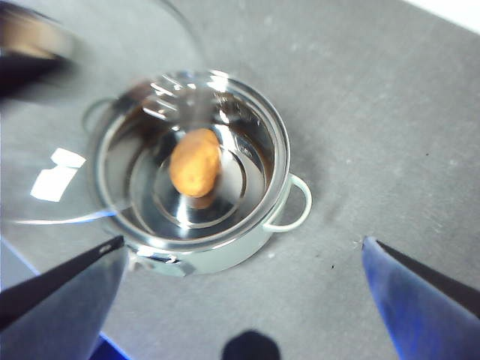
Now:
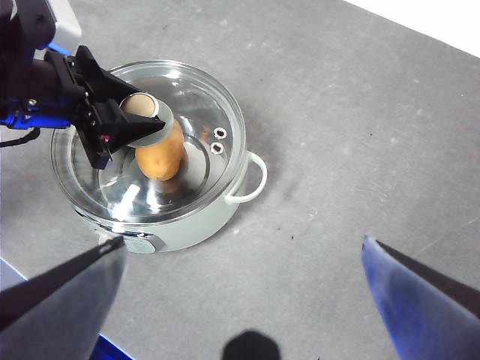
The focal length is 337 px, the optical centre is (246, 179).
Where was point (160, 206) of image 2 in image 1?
[191, 224]
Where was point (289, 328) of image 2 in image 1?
out of view
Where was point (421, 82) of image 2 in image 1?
out of view
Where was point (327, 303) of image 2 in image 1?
[368, 344]
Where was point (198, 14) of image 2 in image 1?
[241, 11]
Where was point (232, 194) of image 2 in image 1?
[271, 222]
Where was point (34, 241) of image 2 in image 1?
[62, 250]
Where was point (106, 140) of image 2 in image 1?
moved
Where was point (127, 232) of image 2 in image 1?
[157, 257]
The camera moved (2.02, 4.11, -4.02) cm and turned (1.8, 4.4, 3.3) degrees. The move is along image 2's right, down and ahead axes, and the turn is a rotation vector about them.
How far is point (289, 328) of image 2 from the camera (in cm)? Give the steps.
Same point in image 1: out of view, so can't triangulate
Estimated depth ≈ 46.1 cm
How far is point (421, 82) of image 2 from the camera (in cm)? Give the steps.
Same point in image 1: out of view, so can't triangulate
Estimated depth ≈ 64.3 cm
